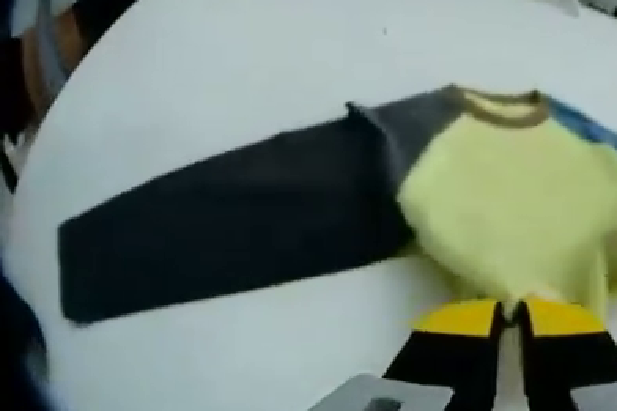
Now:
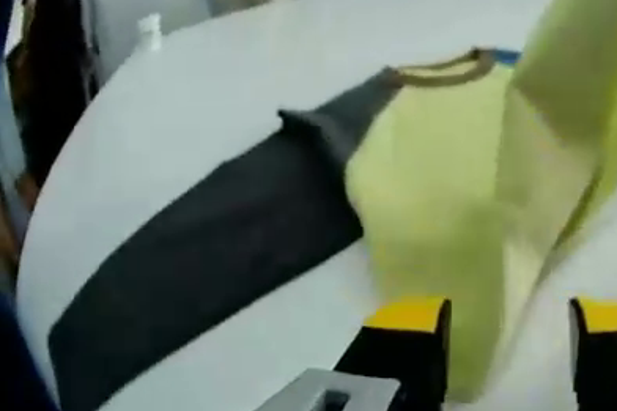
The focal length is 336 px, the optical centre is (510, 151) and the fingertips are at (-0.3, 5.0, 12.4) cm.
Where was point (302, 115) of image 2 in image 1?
[367, 113]
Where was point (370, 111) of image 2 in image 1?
[429, 130]
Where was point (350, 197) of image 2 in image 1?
[395, 216]
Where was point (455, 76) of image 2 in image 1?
[511, 118]
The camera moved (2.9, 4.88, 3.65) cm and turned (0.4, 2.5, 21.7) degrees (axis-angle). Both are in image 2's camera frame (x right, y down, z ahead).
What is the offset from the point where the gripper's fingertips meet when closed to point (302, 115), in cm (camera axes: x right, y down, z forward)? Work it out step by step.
In image 1: (367, 113)
Lens distortion: too large to triangulate
Estimated depth ≈ 23.4 cm
Right of the camera ≈ -16.8 cm
Down from the camera ≈ -2.9 cm
From the fingertips = (right, down, depth) − fingertips = (-16.8, -2.9, 23.4) − (-0.3, 5.0, 12.4) = (-16.5, -7.9, 11.0) cm
Between the fingers? no
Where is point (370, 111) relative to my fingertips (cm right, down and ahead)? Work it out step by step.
In image 1: (429, 130)
Lens distortion: small
With the camera's turn undone = (429, 130) rotated by (-0.4, -2.5, -21.7) degrees = (412, 167)
Parallax in y = 167 − 111 = 56 px
Pixels from centre = 167 − 151 = 16 px
Depth = (focal length × move down − pixels from centre × move ahead) ÷ parallax = (336 × 4.88 − 16 × 3.65) ÷ 56 = (1639.68 − 58.4) ÷ 56 = 1581.28 ÷ 56 = 28.2 cm
Right of the camera ≈ -12.5 cm
Down from the camera ≈ -3.7 cm
From the fingertips = (right, down, depth) − fingertips = (-12.5, -3.7, 28.2) − (-0.3, 5.0, 12.4) = (-12.2, -8.7, 15.8) cm
Between the fingers? no
